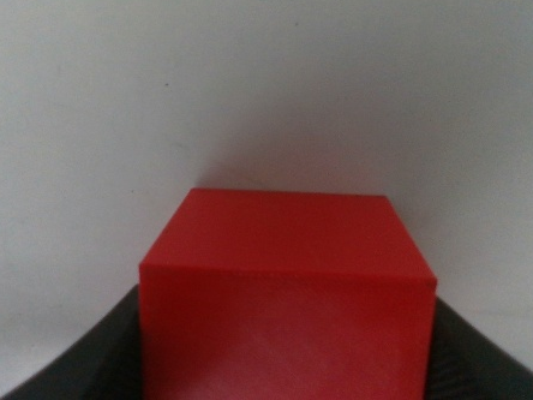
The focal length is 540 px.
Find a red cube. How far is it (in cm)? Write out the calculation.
Pixel: (287, 284)
Opposite edges: (139, 294), (433, 294)
Size in pixels = 433 - 139 = 294 px
Real size ≈ 5.0 cm
Distance from the camera = focal length × real size / size in pixels = 540 × 5.0 / 294 = 9.2 cm
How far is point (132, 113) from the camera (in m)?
0.135
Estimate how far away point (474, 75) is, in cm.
12.7
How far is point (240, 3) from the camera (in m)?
0.127
